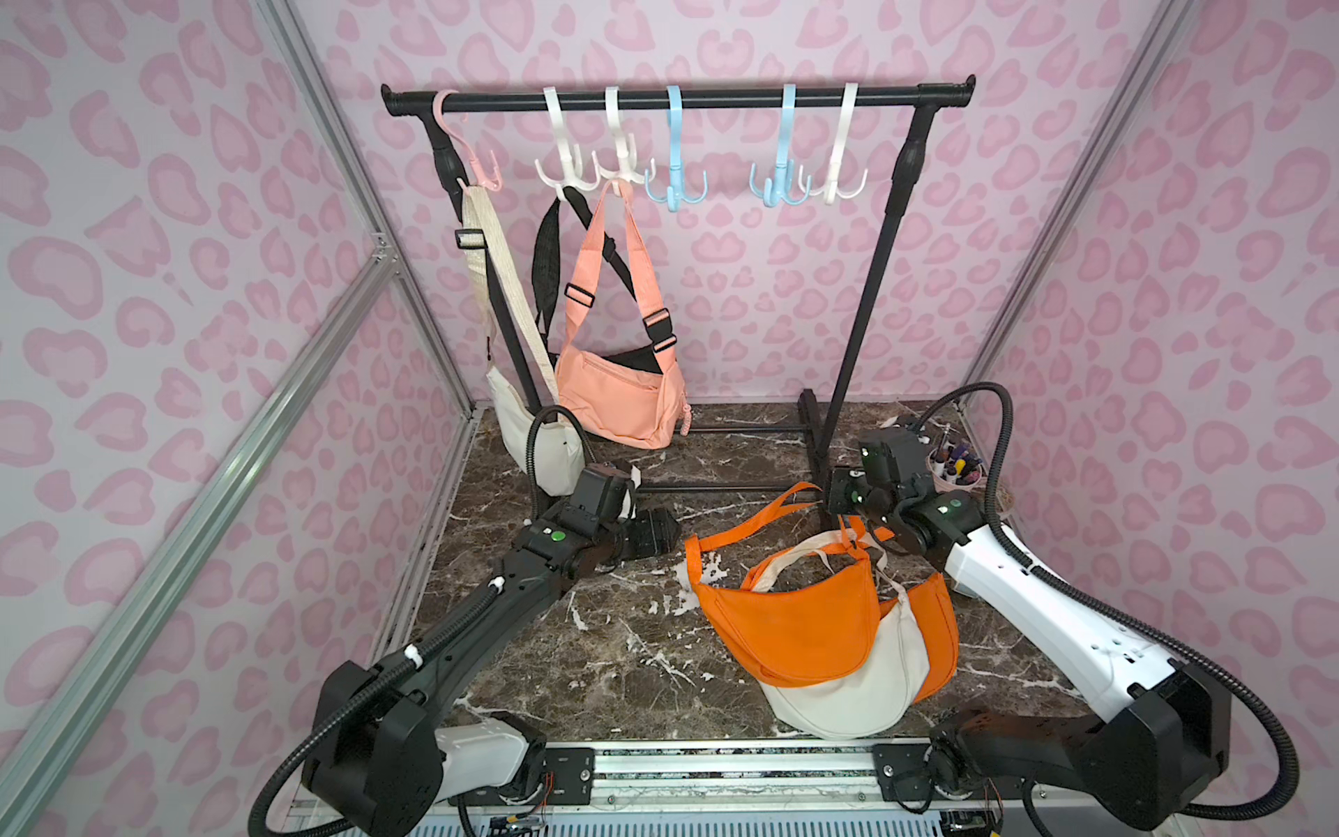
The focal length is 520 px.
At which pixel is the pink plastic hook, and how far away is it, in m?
(495, 184), 0.658 m
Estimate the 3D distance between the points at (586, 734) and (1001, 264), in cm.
111.7
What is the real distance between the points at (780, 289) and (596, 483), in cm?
63.1
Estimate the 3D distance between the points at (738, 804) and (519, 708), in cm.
35.5
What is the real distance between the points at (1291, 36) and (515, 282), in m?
0.97
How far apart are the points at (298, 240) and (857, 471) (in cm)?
86.4
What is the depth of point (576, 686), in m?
0.83
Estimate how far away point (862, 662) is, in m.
0.80
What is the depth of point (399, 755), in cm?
38.9
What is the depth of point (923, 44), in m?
0.76
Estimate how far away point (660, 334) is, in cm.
80.1
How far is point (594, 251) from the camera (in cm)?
74.3
